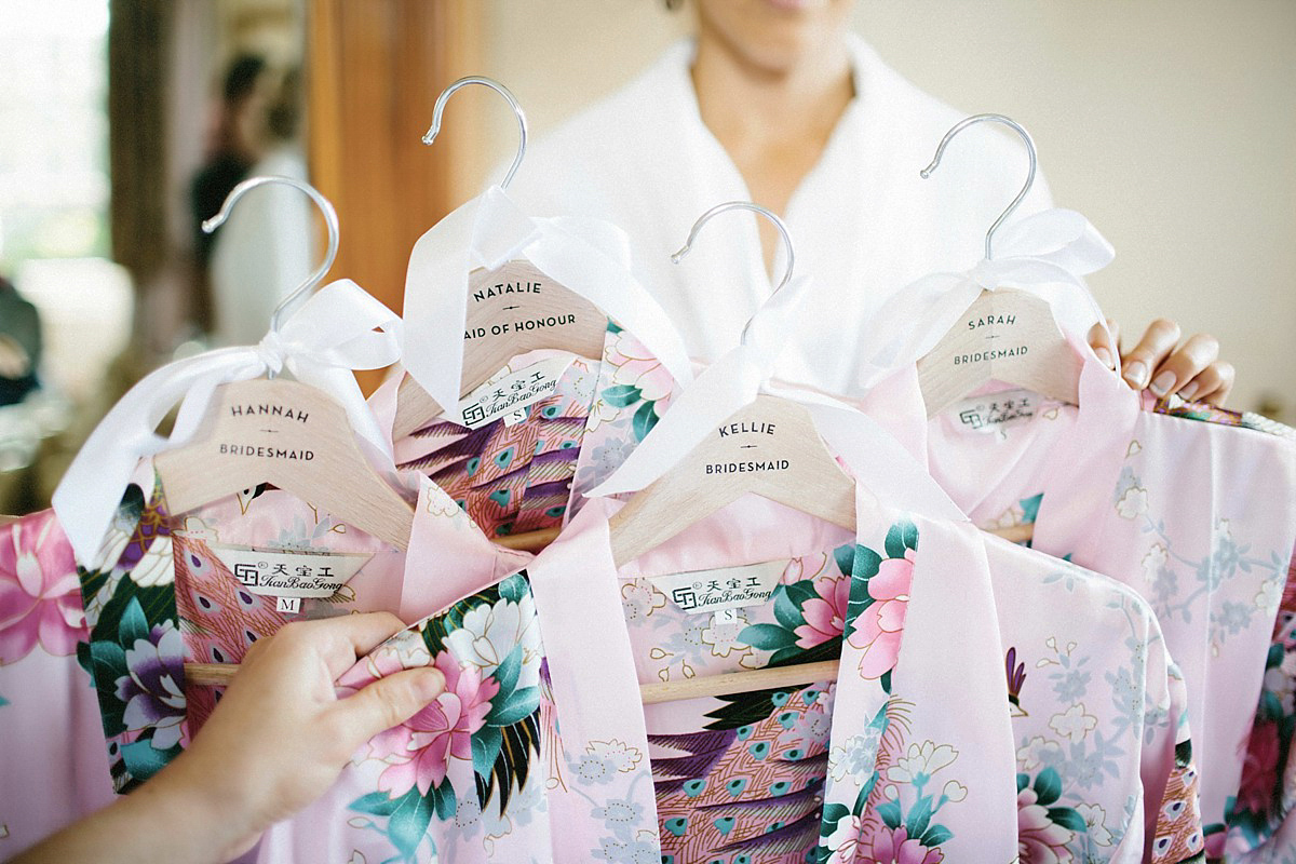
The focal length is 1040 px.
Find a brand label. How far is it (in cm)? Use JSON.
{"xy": [291, 570], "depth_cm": 44.7}
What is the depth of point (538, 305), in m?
0.47
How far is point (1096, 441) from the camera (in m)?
0.52
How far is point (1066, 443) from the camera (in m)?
0.52
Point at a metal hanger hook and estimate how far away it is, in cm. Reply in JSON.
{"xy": [326, 221], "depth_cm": 40.2}
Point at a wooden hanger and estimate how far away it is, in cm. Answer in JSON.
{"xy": [284, 434], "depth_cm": 43.0}
